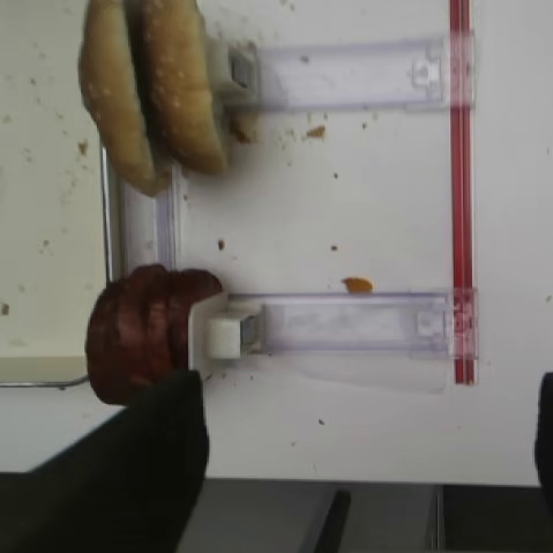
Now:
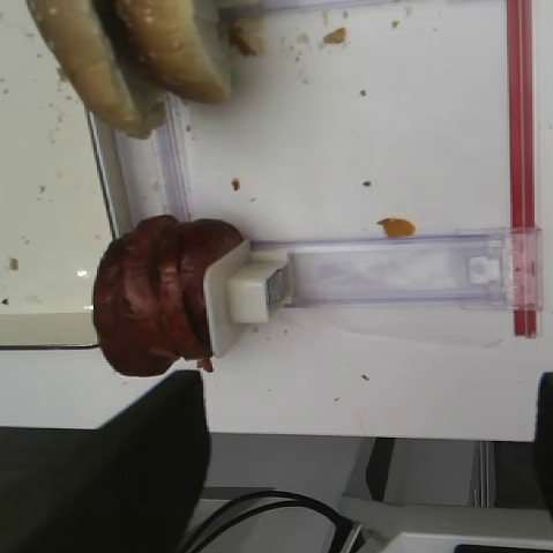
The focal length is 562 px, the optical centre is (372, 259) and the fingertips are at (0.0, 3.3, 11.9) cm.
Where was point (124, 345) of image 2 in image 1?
[109, 372]
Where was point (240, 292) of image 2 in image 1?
[218, 330]
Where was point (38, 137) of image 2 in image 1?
[50, 199]
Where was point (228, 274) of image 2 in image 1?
[208, 315]
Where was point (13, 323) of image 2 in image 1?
out of view
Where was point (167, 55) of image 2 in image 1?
[186, 131]
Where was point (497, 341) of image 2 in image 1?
[439, 388]
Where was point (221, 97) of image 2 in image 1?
[221, 170]
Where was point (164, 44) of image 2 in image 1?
[185, 122]
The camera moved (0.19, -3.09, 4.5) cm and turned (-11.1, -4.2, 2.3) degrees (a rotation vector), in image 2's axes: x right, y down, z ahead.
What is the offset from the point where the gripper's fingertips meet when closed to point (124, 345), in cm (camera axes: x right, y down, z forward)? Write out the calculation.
Match in image 1: (109, 372)
Lens distortion: small
With the camera's turn undone = (109, 372) rotated by (11.1, 4.2, -2.3) degrees = (165, 269)
Shift in y = 269 - 345 = -76 px
Pixels from centre = 269 - 259 = 10 px
Depth = (focal length × move down - pixels from centre × move ahead) / shift = (562 × (-3.09) - 10 × 4.5) / (-76) = (-1736.58 - 45) / (-76) = -1781.58 / (-76) = 23.4 cm
Right of the camera = (x - centre x) × depth / focal length = (124 - 372) × 23.4 / 562 = -10.3 cm
Down from the camera = (y - centre y) × depth / focal length = (345 - 259) × 23.4 / 562 = 3.6 cm
From the fingertips = (right, down, depth) - fingertips = (-10.3, 3.6, 23.4) - (0.0, 3.3, 11.9) = (-10.3, 0.3, 11.5) cm
Is that point where the fingertips would close? no
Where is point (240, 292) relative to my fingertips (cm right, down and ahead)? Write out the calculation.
Match in image 1: (218, 330)
Lens distortion: small
With the camera's turn undone = (218, 330) rotated by (11.1, 4.2, -2.3) degrees = (263, 226)
Shift in y = 226 - 292 = -66 px
Pixels from centre = 226 - 259 = -33 px
Depth = (focal length × move down - pixels from centre × move ahead) / shift = (562 × (-3.09) - (-33) × 4.5) / (-66) = (-1736.58 - (-148.5)) / (-66) = -1588.08 / (-66) = 24.1 cm
Right of the camera = (x - centre x) × depth / focal length = (240 - 372) × 24.1 / 562 = -5.7 cm
Down from the camera = (y - centre y) × depth / focal length = (292 - 259) × 24.1 / 562 = 1.4 cm
From the fingertips = (right, down, depth) - fingertips = (-5.7, 1.4, 24.1) - (0.0, 3.3, 11.9) = (-5.7, -1.9, 12.2) cm
Is that point where the fingertips would close? no
